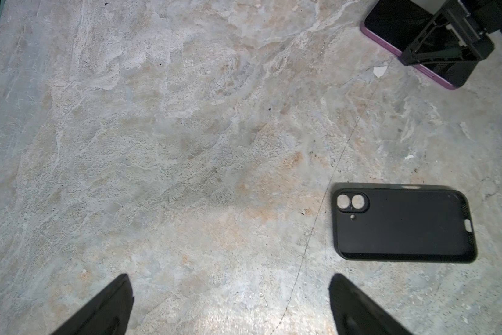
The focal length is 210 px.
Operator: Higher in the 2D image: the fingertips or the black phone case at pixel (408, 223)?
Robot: the black phone case at pixel (408, 223)
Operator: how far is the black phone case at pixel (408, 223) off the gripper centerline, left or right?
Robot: right: 21.0 centimetres
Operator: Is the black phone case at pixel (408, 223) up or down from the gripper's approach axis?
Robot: down
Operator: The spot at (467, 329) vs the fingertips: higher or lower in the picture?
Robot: lower
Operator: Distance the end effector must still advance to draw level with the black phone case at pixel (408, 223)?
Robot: 12.0 centimetres
